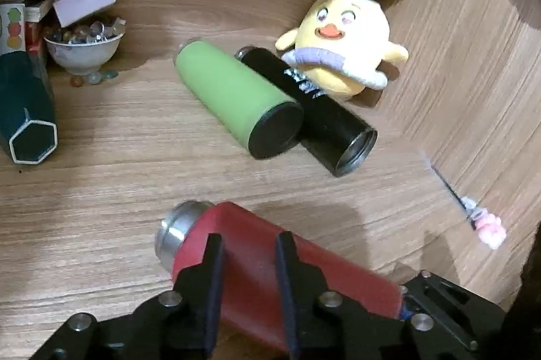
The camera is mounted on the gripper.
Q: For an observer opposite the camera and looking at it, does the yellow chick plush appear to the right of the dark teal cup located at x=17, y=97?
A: no
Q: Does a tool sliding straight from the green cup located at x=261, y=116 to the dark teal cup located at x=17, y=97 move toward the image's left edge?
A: yes
